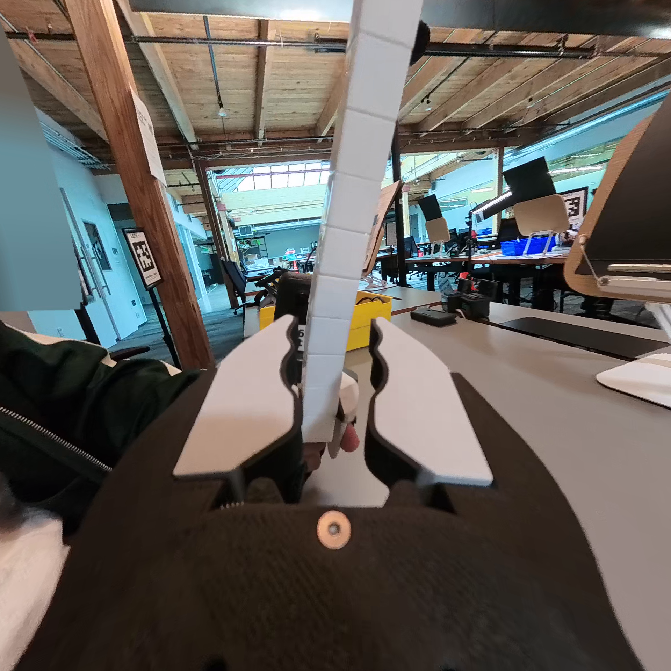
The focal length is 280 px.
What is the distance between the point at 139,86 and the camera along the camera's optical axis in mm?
3585

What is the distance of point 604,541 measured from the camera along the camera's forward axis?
200mm

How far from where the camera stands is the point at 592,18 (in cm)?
237.7

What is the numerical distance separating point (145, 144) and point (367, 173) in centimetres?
200.3

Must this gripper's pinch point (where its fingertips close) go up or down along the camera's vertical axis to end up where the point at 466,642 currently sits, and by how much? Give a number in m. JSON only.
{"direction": "down", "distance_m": 0.050}

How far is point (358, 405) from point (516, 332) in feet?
1.396

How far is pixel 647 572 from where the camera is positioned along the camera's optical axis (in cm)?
17.9

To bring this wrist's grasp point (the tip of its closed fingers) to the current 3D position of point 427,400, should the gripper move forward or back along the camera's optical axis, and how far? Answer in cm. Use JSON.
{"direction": "back", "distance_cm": 6.2}

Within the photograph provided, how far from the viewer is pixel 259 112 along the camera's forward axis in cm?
439.0

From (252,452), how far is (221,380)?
30 millimetres

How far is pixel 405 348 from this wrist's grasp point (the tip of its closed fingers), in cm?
4.9

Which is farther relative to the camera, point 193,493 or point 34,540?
point 34,540

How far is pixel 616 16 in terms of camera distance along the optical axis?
243.9 cm

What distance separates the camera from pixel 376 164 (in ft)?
0.360

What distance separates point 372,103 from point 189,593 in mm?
140

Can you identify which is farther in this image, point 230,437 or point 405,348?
point 405,348

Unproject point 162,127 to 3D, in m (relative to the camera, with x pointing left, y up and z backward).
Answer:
(2.789, 3.346, -4.534)

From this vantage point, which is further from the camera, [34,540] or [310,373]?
[34,540]

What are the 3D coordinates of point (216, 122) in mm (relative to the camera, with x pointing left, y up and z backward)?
(2027, 3611, -4781)

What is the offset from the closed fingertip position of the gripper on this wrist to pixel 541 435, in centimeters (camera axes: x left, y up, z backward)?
(-22.5, -11.6, -16.1)

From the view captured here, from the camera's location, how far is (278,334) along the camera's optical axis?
0.113 metres

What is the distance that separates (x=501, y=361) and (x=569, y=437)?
0.670 ft

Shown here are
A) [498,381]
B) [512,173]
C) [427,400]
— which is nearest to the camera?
[427,400]

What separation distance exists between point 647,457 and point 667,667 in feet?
0.591

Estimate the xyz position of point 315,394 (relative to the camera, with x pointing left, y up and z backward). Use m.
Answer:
(0.011, -0.032, -0.154)

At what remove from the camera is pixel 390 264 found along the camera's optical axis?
4569mm

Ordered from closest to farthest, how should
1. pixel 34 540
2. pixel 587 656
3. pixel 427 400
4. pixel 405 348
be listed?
pixel 587 656 < pixel 427 400 < pixel 405 348 < pixel 34 540
